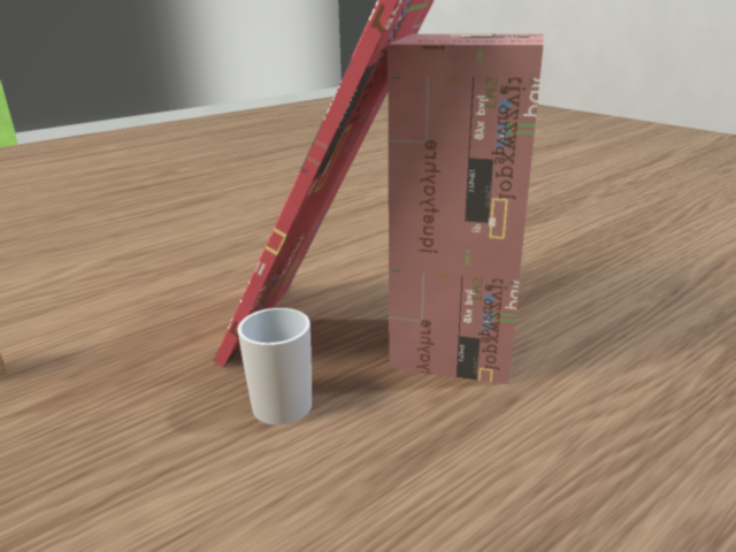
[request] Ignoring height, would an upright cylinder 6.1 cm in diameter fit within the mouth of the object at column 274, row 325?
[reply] nope
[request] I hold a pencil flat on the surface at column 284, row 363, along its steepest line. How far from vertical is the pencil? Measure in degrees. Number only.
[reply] 2
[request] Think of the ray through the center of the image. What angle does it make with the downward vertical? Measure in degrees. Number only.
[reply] 64
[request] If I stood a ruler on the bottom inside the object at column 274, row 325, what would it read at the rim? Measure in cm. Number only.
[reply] 4.1
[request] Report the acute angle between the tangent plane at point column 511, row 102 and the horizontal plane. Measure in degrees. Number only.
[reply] 90
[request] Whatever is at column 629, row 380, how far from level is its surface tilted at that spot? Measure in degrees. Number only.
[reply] 0
